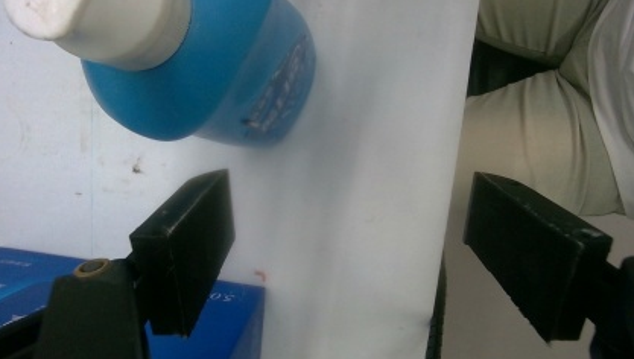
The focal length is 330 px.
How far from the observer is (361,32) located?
0.816ft

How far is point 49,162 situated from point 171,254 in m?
0.290

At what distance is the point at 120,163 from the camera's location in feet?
0.898

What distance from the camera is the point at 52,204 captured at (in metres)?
0.283

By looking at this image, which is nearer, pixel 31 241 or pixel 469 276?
pixel 31 241

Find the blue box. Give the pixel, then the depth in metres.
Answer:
(237, 317), 0.230 metres

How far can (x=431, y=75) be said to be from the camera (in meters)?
0.249

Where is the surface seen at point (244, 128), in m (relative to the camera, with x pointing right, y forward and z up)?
(-0.035, 0.157, 0.024)

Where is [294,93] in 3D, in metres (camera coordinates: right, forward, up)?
(-0.014, 0.207, 0.054)

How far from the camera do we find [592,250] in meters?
0.063

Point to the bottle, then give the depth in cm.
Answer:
[222, 72], 10.3 cm

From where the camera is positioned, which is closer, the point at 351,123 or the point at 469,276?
the point at 351,123

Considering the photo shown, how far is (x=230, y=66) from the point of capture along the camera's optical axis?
0.105 m

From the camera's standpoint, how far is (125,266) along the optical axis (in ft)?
0.217

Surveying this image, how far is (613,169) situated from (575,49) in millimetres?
141

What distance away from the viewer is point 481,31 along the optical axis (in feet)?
1.356

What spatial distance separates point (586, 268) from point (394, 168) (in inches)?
7.74

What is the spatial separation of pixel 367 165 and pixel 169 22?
0.196 m

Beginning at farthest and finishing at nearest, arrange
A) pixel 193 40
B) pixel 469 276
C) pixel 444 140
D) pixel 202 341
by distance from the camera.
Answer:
pixel 469 276 → pixel 444 140 → pixel 202 341 → pixel 193 40
